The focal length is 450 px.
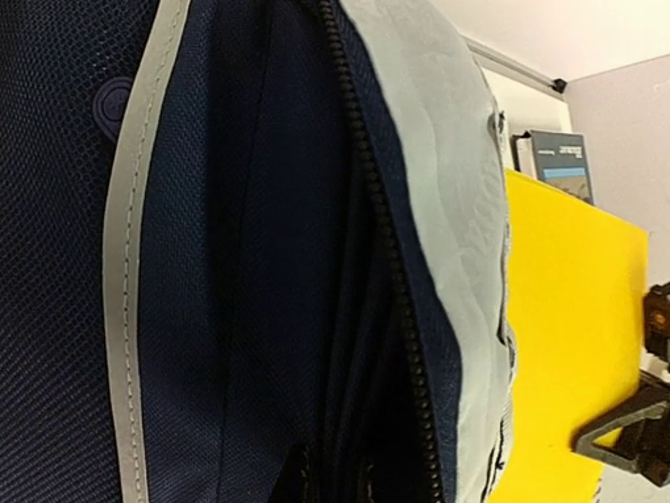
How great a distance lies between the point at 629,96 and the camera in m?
0.617

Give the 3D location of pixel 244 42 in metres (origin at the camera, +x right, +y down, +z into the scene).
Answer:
(-0.023, -0.051, 0.101)

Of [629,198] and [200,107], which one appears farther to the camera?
[629,198]

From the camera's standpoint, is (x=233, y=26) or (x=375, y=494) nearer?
(x=375, y=494)

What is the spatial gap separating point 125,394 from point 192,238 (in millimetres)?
42

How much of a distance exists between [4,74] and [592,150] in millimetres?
818

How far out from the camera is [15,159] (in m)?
0.093

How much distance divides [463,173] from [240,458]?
8.4 centimetres

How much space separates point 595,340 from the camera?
0.260 meters

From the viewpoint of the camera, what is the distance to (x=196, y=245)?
0.103 m

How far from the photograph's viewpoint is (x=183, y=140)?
0.101 m

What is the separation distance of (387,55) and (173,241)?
6.4 centimetres

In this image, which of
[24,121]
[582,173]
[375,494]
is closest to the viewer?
[375,494]

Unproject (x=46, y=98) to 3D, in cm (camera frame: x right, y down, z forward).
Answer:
(-7.5, -3.8, 9.4)

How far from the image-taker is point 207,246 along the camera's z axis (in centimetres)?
10.3

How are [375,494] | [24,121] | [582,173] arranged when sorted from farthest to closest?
[582,173] → [24,121] → [375,494]

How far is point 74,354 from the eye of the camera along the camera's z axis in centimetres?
9.7

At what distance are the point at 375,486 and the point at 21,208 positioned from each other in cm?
10.3

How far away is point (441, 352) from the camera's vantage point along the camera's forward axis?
7.4cm

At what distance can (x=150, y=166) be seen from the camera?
10.0 cm

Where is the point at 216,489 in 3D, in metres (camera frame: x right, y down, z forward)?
(-0.031, 0.062, 0.104)

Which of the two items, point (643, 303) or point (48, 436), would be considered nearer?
point (48, 436)

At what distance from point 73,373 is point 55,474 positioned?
0.030 meters
